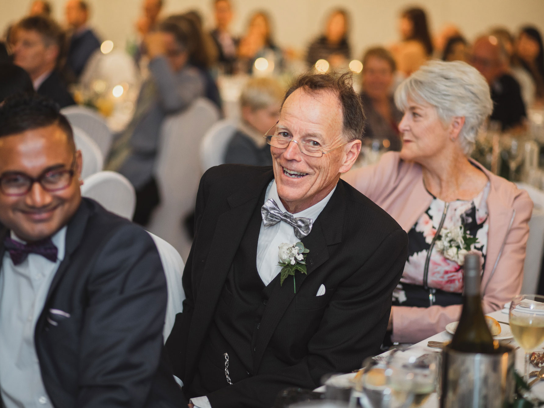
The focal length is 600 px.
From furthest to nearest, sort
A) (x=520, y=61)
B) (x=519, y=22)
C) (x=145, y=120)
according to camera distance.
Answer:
(x=519, y=22) > (x=520, y=61) > (x=145, y=120)

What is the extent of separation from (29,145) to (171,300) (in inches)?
30.7

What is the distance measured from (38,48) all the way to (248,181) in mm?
2742

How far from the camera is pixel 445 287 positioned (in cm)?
236

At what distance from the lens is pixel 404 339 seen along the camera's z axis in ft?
7.44

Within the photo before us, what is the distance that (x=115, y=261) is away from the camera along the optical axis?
54.0 inches

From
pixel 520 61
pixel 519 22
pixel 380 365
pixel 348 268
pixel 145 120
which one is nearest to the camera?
pixel 380 365

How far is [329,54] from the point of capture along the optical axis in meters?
8.26

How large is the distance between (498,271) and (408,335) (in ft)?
1.37

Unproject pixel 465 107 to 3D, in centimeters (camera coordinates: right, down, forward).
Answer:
(76, -38, 237)

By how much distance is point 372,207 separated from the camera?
1.88 m

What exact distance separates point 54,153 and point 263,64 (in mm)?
5950

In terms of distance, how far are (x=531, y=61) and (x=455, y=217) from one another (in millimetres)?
7023

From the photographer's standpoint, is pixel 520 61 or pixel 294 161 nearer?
pixel 294 161

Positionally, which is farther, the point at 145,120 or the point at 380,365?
the point at 145,120

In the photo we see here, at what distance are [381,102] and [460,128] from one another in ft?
8.44

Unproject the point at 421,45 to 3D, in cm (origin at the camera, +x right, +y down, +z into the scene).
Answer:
(176, -187, 709)

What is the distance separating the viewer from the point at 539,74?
8.37 meters

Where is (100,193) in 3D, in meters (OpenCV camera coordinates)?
(-0.70, -0.04, 2.43)

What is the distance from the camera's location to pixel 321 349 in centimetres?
172

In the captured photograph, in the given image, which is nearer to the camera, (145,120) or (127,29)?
(145,120)

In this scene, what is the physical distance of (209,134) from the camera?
142 inches

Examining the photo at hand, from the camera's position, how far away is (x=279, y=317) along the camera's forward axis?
1752 mm
